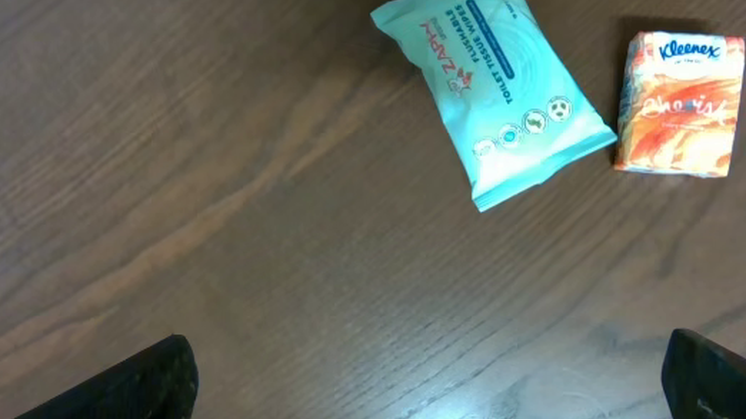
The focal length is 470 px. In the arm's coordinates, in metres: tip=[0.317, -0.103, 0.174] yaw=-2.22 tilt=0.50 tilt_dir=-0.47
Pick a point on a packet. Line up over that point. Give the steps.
Packet: pixel (685, 66)
Where the gripper would land: (452, 283)
Error right in the picture ≈ 0.120 m
Error up in the picture ≈ 0.118 m
Picture right, in the arm's axes = (cos(yaw), sin(yaw)) = (cos(-2.22), sin(-2.22)) = (-0.605, -0.797)
Picture up, in the arm's axes = (-sin(yaw), cos(yaw)) = (0.797, -0.605)
Move = error right × picture right + error up × picture up = 0.120 × (-0.605, -0.797) + 0.118 × (0.797, -0.605) = (0.021, -0.167) m
Target = tip + move = (0.317, -0.103) + (0.021, -0.167) = (0.338, -0.270) m
Length of the move = √(0.021² + (-0.167)²) = 0.168 m
Already lined up (within 0.02 m)? 0.168 ≥ 0.02, so no
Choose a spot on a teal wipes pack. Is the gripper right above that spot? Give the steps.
Teal wipes pack: pixel (522, 122)
Where the gripper would land: (452, 283)
Error right in the picture ≈ 0.038 m
Error up in the picture ≈ 0.090 m
Picture right, in the arm's axes = (cos(yaw), sin(yaw)) = (cos(-2.22), sin(-2.22)) = (-0.605, -0.797)
Picture up, in the arm's axes = (-sin(yaw), cos(yaw)) = (0.797, -0.605)
Move = error right × picture right + error up × picture up = 0.038 × (-0.605, -0.797) + 0.090 × (0.797, -0.605) = (0.049, -0.085) m
Target = tip + move = (0.317, -0.103) + (0.049, -0.085) = (0.366, -0.188) m
Length of the move = √(0.049² + (-0.085)²) = 0.098 m
Lined up (within 0.02 m)? 0.098 ≥ 0.02, so no
